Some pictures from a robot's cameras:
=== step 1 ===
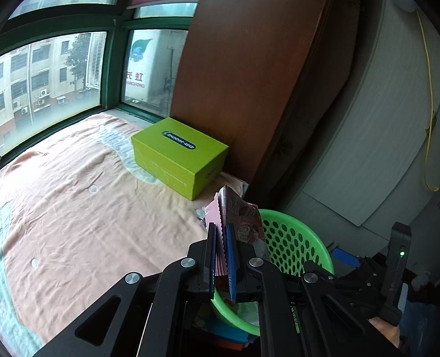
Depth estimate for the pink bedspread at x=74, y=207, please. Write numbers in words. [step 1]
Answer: Twenty-nine centimetres
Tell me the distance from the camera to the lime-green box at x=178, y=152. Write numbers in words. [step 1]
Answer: Thirty-eight centimetres
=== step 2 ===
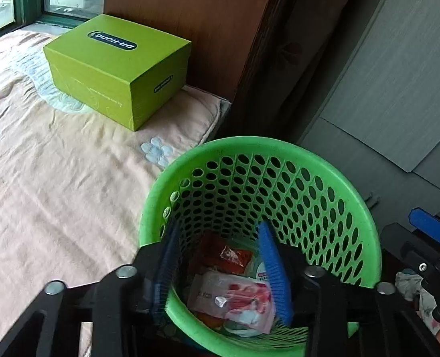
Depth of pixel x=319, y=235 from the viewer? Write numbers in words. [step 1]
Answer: Seventy-six centimetres
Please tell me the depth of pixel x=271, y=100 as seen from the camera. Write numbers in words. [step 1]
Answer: Thirty-seven centimetres
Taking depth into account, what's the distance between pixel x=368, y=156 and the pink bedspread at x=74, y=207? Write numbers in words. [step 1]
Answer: Ninety-one centimetres
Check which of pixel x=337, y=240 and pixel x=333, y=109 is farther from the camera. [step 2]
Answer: Pixel x=333, y=109
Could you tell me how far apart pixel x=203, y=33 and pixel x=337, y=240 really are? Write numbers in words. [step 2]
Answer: Thirty-seven centimetres
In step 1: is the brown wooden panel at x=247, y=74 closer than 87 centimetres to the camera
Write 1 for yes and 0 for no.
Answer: 1
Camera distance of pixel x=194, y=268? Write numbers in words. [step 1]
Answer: Seven centimetres
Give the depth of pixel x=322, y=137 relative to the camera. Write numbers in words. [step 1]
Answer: Sixty-one centimetres
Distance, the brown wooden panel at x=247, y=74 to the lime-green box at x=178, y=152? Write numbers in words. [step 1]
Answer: Twenty-four centimetres
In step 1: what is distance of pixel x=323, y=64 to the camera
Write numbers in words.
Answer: Forty-nine centimetres
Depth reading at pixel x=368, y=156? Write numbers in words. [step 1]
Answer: Forty-nine centimetres
